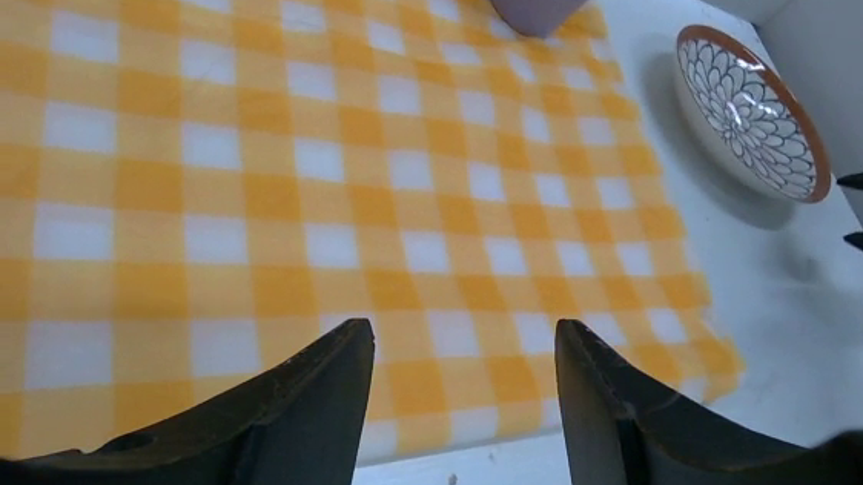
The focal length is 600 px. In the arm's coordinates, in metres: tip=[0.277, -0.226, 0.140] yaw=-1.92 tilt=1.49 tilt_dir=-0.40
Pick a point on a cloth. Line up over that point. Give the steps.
Cloth: at (281, 128)
Spot straight below the gripper: (324, 462)
Offset right in the image ≈ -0.049 m
Offset up in the image ≈ 0.159 m
Image right, in the arm's axes = (cos(yaw), sin(yaw)) = (cos(-1.92), sin(-1.92)) = (-0.342, -0.940)
Image up, in the arm's axes = (-sin(yaw), cos(yaw)) = (0.940, -0.342)
Move = offset right × image right + offset up × image up = -0.049 × (-0.342, -0.940) + 0.159 × (0.940, -0.342) = (0.166, -0.008) m
New position = tip + move = (0.277, -0.226) + (0.166, -0.008) = (0.443, -0.234) m
Distance to move = √(0.166² + (-0.008)²) = 0.166 m
Lined up before the move (within 0.02 m)? 0.166 ≥ 0.02, so no
